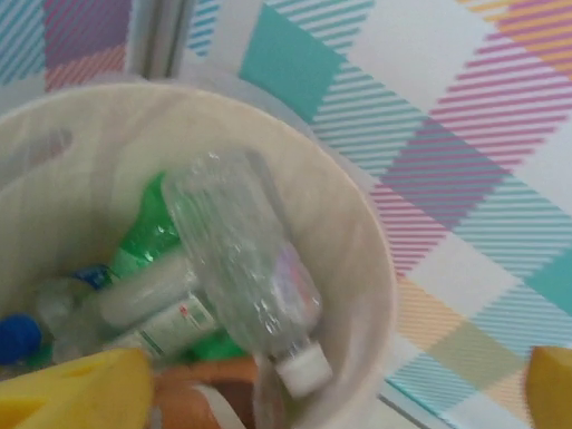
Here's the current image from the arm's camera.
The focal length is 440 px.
Question: With pixel rows counted downward from the top edge, which has the larger row number, the green bottle located at (147, 236) or the blue cap located at (9, 337)?
Answer: the blue cap

Question: If a robot told to pick up whichever of the green bottle located at (147, 236) or the blue cap located at (9, 337) is on the right grabbed the wrong one, which did it grab?
Answer: the blue cap

Question: For a person standing opposite the camera and facing it, which side of the blue cap located at (9, 337) is the green bottle located at (147, 236) on from their point of view, right or left?
Answer: left

